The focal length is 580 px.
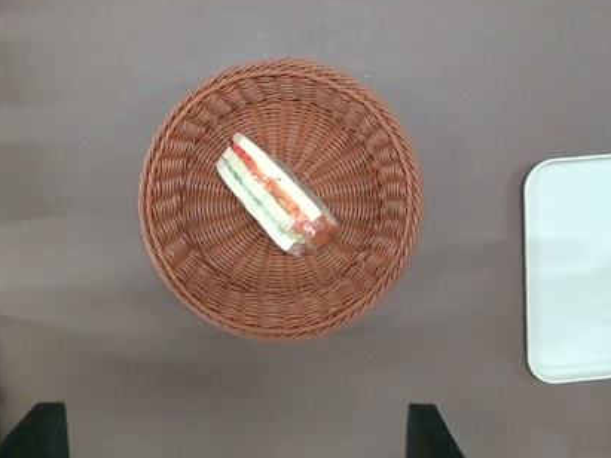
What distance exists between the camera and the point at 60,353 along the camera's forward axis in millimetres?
636

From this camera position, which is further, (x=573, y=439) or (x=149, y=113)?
(x=573, y=439)

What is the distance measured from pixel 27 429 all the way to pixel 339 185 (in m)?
0.502

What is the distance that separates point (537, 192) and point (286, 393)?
35.5 cm

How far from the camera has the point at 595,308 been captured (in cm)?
65.5

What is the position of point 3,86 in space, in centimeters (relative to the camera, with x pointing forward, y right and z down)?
(58.6, -31.4, -14.8)

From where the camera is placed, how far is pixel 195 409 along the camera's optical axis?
0.653m

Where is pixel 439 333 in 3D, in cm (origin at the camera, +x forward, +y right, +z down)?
(65.6, 15.0, 11.8)

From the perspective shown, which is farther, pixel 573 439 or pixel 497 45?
pixel 573 439

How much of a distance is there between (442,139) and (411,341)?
227mm

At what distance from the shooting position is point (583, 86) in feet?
2.029

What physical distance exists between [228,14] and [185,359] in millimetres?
375

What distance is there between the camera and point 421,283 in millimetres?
646

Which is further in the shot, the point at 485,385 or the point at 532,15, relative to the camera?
the point at 485,385

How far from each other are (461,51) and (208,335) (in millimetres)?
409

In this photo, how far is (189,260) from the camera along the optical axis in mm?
591

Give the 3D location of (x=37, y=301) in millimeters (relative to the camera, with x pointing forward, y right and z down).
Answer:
(625, -296, 80)

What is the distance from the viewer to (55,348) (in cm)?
63.5

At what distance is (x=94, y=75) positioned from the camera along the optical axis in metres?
0.591

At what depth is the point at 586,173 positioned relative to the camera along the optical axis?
0.630m

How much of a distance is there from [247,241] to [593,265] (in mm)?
384
